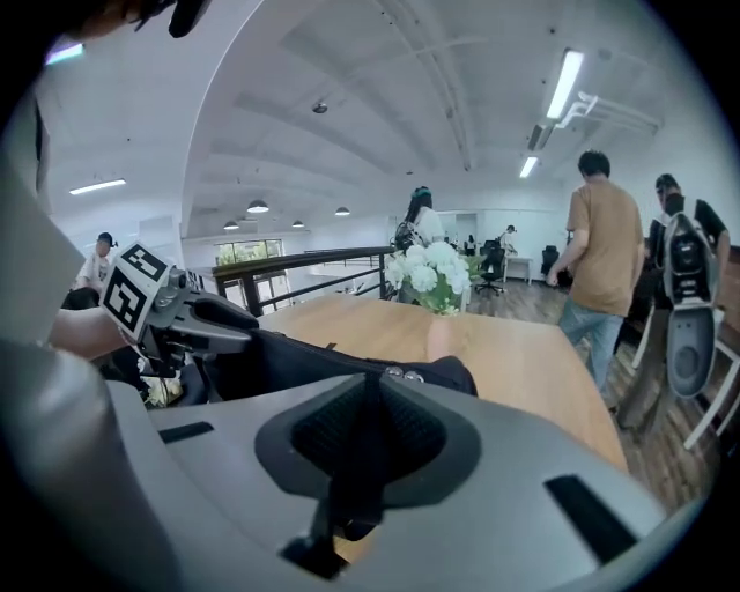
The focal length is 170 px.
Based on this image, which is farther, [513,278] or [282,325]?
[513,278]

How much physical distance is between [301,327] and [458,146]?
5.002 meters

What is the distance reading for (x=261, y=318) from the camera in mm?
740

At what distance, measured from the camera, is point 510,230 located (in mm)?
4142

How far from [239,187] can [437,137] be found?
5.374 m

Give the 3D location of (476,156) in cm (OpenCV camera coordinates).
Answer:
(282.8, -362.4, 356.0)

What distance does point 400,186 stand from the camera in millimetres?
5434

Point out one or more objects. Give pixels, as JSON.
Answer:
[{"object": "bag", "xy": [312, 359]}]

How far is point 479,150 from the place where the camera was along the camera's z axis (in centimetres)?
328.0

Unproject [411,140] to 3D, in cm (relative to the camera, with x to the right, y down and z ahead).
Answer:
(95.6, -365.5, 338.5)

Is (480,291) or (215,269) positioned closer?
(215,269)

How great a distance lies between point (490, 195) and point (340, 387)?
20.733ft

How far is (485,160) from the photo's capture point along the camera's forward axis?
142.85 inches

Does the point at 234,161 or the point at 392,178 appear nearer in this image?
the point at 234,161

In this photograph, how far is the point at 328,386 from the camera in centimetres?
8.4

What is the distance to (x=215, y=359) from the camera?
7.01 inches

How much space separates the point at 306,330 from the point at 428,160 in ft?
18.662

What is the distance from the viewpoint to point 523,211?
149.96 inches
